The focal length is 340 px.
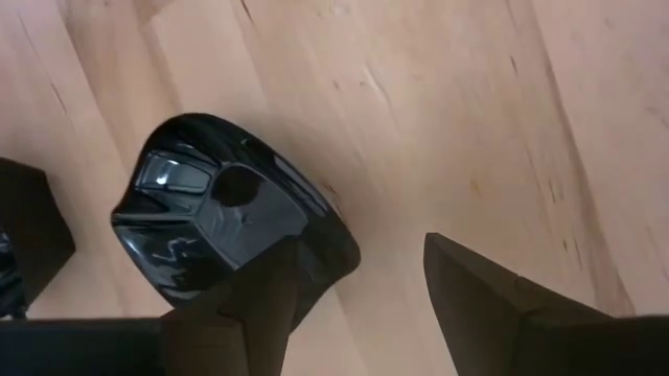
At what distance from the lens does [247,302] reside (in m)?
0.062

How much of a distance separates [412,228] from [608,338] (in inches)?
3.08

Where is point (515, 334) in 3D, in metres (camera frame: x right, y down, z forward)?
(0.034, 0.027, 0.062)

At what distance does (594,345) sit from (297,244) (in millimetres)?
68

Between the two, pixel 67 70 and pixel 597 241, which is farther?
pixel 67 70

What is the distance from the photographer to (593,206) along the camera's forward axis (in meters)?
0.100

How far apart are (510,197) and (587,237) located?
25 millimetres

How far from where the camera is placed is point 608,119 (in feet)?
0.310

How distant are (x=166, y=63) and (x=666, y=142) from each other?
7.00 inches

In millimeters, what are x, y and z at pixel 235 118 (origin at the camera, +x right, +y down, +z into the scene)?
(-40, -30, 140)

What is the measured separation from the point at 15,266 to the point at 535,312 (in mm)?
214

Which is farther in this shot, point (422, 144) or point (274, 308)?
point (422, 144)

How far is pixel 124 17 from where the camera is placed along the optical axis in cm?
15.1

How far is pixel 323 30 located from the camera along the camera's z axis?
0.119 meters

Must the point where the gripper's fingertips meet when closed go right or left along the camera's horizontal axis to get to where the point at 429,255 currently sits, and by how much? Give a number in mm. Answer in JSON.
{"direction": "right", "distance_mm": 19}

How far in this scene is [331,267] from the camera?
0.106 meters

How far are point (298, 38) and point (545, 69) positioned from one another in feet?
0.267

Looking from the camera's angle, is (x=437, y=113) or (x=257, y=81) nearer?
(x=437, y=113)

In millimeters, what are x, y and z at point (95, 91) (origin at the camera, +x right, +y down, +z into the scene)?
(-118, -49, 167)

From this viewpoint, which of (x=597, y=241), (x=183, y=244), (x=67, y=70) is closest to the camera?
(x=597, y=241)

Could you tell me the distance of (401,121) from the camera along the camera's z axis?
0.379 feet

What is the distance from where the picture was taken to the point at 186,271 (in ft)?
0.411

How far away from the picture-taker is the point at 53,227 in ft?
0.615

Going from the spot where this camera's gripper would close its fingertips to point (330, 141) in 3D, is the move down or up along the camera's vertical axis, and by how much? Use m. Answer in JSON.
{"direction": "up", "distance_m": 0.037}

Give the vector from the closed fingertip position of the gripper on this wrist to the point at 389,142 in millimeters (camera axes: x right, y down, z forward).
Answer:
(10, -35, 10)

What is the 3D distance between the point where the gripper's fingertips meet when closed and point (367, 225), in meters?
0.020

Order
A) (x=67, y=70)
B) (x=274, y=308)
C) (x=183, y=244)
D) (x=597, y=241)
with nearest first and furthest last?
(x=274, y=308)
(x=597, y=241)
(x=183, y=244)
(x=67, y=70)
